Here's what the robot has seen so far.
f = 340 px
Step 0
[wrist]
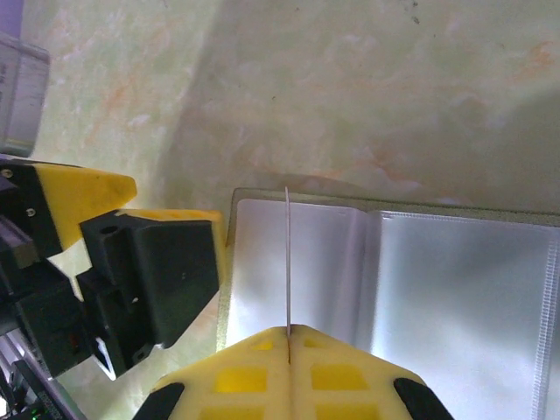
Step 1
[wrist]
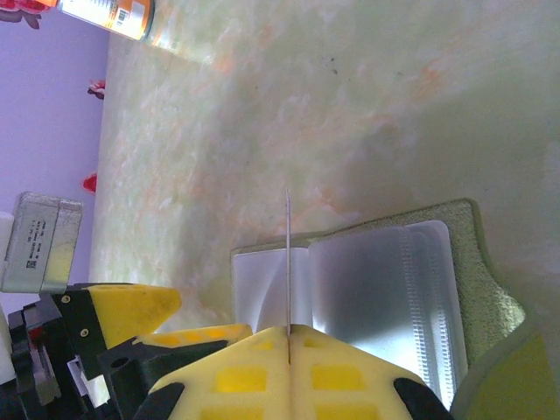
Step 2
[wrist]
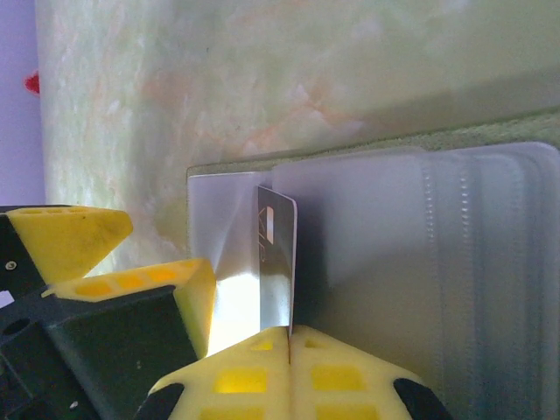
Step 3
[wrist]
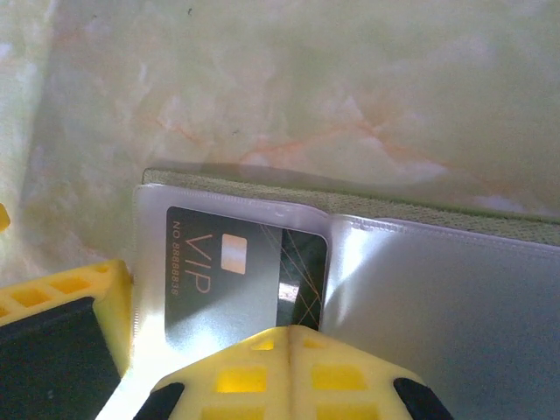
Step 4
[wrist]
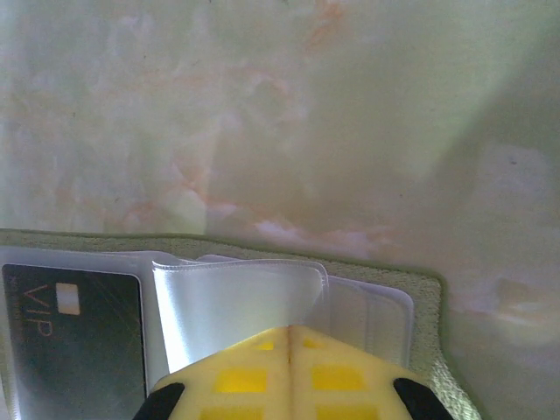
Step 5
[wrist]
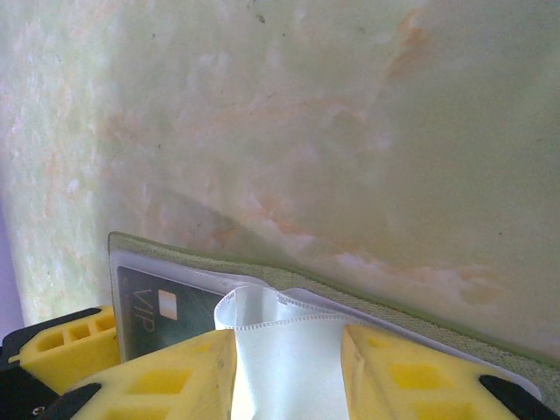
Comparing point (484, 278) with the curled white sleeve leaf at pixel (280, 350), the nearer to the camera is point (484, 278).
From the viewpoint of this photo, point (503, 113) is three inches away.
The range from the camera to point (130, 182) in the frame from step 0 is ten inches.
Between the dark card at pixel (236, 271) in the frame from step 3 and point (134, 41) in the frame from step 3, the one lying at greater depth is point (134, 41) in the frame from step 3.
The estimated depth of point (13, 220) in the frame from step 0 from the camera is six inches.
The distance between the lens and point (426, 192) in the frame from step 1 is five inches.
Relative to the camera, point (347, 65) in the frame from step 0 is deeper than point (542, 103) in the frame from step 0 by two inches.
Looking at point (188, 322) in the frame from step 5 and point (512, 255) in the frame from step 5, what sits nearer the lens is point (512, 255) in the frame from step 5.
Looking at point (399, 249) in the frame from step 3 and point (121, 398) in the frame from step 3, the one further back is point (121, 398) in the frame from step 3.
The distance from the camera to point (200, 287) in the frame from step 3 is four inches.
